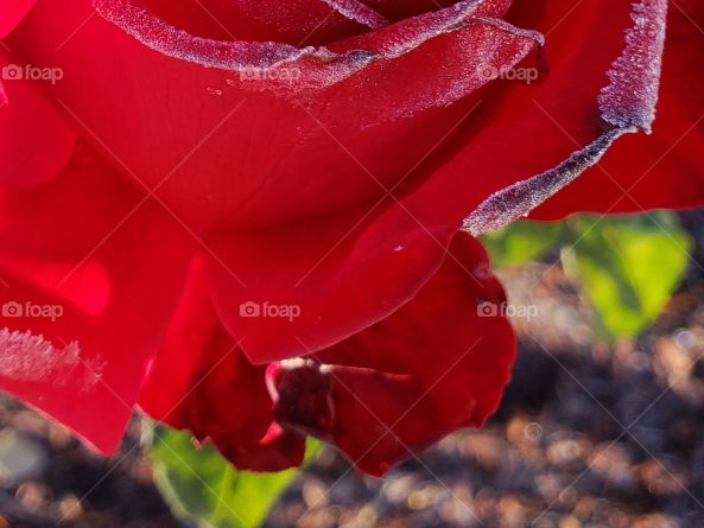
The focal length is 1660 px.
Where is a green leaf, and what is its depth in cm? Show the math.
Position in the image: (211, 483)
Endpoints: (145, 453), (270, 508)
Span in pixels = √((270 - 145)² + (508 - 453)²) = 137 px
Real span ≈ 2.0 cm
Depth = focal length · real span / span in pixels = 1660 · 2.0 / 137 = 24.2 cm
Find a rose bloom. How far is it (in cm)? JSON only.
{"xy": [229, 21], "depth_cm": 16.7}
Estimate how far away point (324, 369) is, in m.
0.195
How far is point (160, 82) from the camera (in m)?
0.168
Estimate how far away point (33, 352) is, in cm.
17.2
